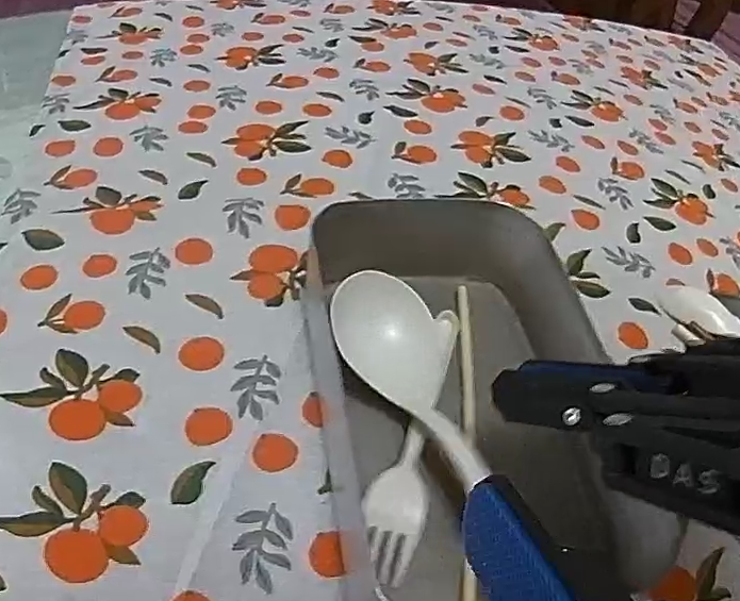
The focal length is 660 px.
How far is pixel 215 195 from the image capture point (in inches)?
15.69

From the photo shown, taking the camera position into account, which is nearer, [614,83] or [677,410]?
[677,410]

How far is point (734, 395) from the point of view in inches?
7.57

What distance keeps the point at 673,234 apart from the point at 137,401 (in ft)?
1.245

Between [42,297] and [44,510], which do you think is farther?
[42,297]

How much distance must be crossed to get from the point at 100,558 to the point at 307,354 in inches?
5.50

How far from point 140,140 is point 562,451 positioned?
341mm

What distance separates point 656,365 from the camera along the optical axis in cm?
21.3

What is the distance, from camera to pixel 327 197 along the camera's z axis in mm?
412

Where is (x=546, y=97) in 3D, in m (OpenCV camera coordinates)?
(0.167, -0.181, 0.564)

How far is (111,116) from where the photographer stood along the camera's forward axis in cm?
45.3

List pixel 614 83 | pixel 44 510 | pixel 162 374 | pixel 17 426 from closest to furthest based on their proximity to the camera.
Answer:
pixel 44 510 < pixel 17 426 < pixel 162 374 < pixel 614 83

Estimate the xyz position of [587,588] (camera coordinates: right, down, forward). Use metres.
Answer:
(0.033, 0.040, 0.083)

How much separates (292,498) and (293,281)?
5.10 inches

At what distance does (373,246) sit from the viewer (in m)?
0.337

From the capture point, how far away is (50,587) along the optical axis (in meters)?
0.217

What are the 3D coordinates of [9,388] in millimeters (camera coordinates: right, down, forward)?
(-170, 43, 277)

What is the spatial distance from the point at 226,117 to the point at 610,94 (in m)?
0.376

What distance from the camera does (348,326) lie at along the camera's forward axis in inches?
12.08

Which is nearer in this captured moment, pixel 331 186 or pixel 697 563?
pixel 697 563

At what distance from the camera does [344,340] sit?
11.92 inches

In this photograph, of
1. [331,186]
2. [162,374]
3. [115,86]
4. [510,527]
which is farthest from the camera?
[115,86]

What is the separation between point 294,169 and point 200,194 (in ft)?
0.220
